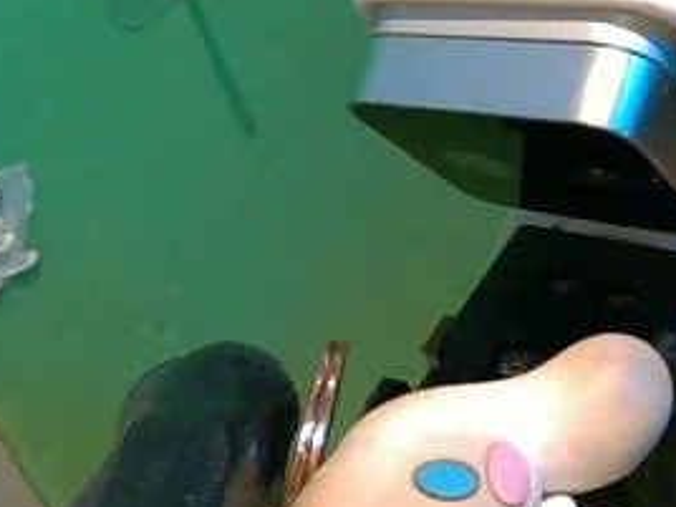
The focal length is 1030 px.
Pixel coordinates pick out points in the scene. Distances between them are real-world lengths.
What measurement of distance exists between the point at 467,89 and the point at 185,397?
49mm

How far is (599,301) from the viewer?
149 mm

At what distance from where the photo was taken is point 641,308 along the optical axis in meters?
0.146

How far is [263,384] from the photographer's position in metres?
0.088

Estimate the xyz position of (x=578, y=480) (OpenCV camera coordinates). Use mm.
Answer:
(19, 18, 81)

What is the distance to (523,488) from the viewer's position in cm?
7.6

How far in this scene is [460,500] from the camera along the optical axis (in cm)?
7.2

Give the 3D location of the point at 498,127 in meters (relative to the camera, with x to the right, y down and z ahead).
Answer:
(0.018, -0.014, 0.113)

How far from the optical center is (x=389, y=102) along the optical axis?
0.118 meters

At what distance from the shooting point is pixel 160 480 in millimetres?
72

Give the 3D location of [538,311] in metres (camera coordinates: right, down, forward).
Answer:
(0.030, 0.009, 0.153)

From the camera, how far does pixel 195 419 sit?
0.079 metres

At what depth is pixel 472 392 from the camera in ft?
0.278
